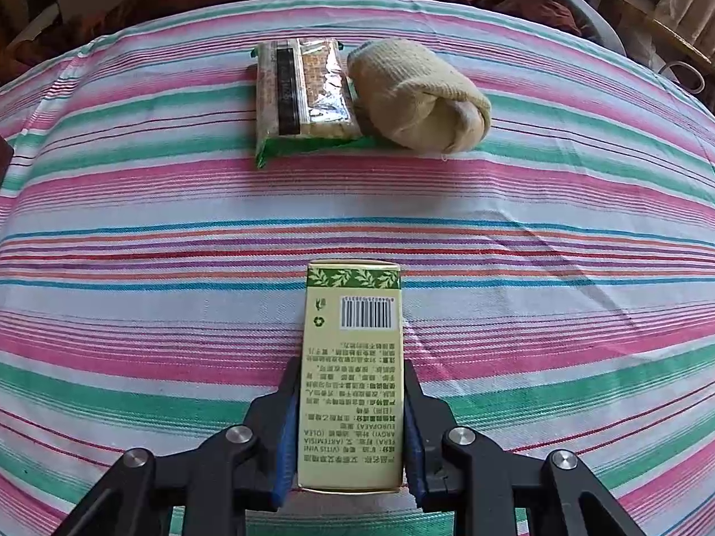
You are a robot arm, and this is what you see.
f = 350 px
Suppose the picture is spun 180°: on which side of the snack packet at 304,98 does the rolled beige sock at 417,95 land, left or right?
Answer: Left.
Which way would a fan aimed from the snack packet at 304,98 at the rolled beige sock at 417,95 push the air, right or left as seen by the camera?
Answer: Right.
